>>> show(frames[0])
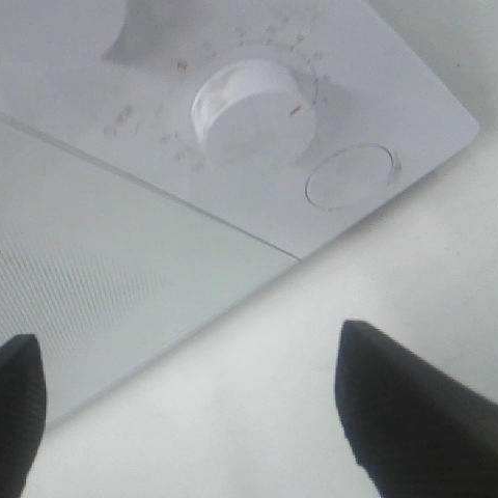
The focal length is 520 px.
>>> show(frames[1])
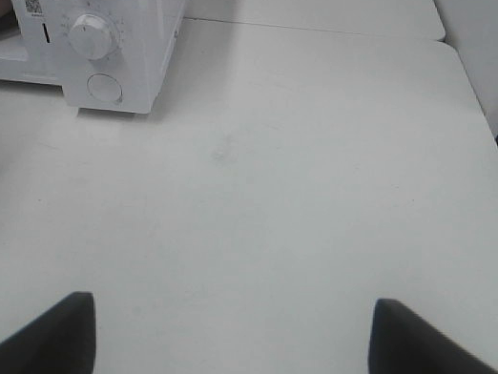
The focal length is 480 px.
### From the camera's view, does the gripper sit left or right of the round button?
Right.

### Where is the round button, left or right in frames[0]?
Right.

